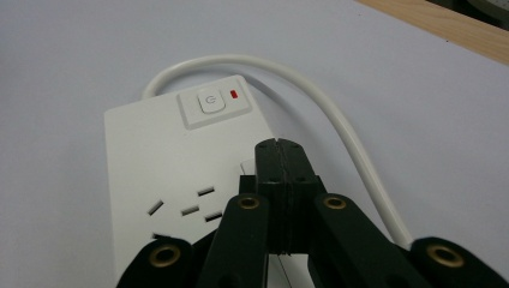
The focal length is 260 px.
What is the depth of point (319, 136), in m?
0.169
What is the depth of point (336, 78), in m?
0.196
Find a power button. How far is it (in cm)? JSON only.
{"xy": [210, 100], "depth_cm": 14.8}
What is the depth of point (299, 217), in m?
0.075
